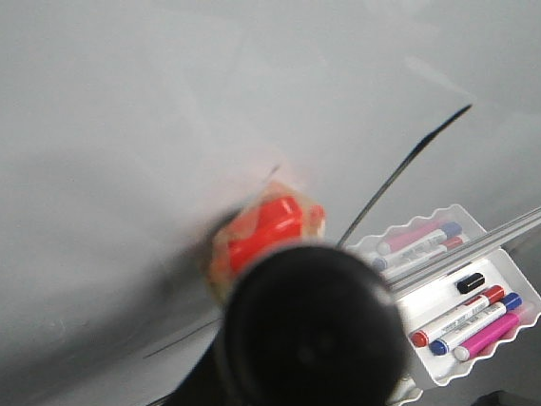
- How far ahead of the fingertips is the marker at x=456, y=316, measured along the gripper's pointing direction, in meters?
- 0.324 meters.
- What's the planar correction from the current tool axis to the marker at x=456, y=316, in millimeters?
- Right 198 millimeters; down 206 millimeters.
